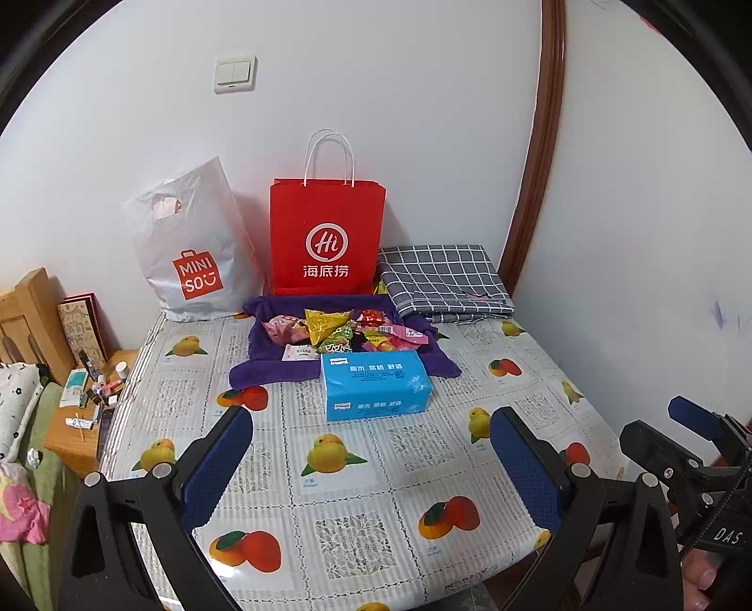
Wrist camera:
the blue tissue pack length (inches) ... 6.1
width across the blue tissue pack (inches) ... 3.9
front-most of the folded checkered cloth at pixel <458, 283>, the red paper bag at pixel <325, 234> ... red paper bag
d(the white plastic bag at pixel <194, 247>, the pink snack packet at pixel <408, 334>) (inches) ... 16.6
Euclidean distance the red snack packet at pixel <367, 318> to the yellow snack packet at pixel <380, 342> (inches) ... 3.1
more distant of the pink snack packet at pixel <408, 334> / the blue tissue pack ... pink snack packet
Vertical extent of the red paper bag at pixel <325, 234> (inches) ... 10.6
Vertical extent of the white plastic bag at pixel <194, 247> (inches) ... 11.9
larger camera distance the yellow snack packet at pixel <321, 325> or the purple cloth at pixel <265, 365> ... yellow snack packet
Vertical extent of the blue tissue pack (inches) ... 2.3
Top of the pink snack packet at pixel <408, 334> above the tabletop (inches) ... 2.7
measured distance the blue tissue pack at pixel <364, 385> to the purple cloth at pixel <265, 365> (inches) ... 6.4
